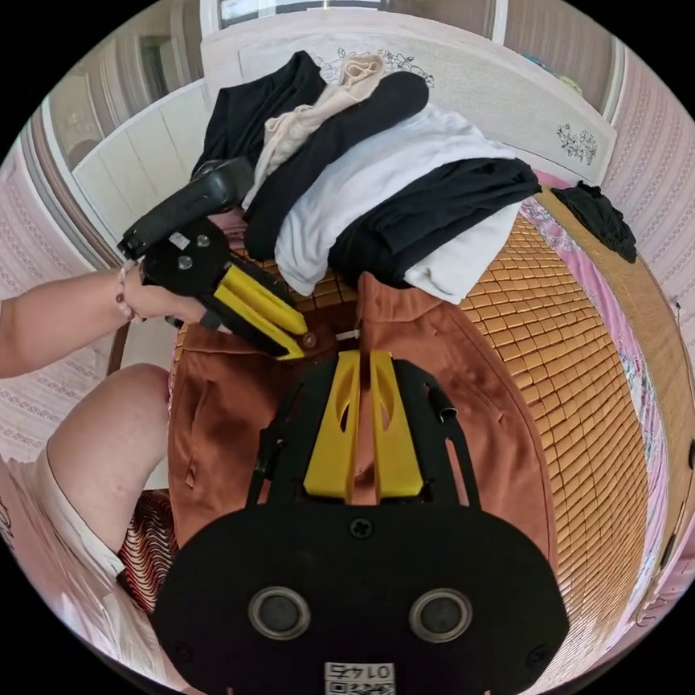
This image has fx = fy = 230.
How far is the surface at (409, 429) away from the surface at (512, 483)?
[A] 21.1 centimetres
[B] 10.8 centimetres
A
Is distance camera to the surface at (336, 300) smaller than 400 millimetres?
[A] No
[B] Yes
B
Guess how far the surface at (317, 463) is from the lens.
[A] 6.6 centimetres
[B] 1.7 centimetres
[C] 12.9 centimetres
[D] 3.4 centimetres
A
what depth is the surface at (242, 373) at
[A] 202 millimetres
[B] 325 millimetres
A
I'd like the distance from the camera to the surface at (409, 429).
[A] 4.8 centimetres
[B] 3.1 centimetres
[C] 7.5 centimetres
C
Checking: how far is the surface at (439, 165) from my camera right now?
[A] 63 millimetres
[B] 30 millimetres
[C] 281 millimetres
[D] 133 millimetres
D
